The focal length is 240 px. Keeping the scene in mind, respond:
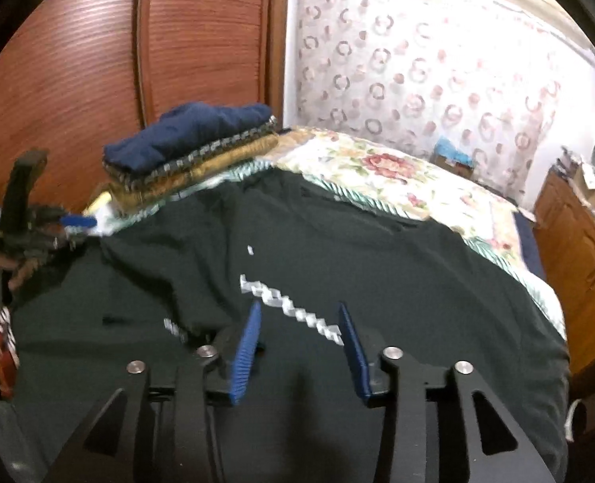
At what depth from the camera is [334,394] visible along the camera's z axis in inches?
5.35

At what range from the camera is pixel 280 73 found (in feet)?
5.844

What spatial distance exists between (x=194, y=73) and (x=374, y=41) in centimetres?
148.2

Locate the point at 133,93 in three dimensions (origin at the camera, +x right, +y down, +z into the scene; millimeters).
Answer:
(-593, -536, 617)

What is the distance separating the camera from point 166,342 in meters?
0.155

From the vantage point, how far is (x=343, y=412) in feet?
0.413

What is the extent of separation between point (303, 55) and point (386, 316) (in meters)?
2.309

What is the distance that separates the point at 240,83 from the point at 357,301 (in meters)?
1.212

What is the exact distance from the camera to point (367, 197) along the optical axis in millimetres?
333

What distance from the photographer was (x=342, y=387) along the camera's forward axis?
13.9 cm

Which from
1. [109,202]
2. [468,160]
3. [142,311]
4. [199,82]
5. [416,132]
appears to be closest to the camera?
[142,311]

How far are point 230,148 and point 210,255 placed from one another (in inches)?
8.08

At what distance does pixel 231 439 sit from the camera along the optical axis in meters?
0.109

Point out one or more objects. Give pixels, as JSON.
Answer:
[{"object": "wooden wardrobe", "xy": [87, 59]}, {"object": "wooden dresser", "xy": [574, 240]}]

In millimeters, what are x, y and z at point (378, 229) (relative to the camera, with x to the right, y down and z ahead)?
(90, -13, 264)

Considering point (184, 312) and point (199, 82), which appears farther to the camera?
point (199, 82)

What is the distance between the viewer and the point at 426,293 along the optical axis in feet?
0.650

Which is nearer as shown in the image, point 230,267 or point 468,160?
point 230,267
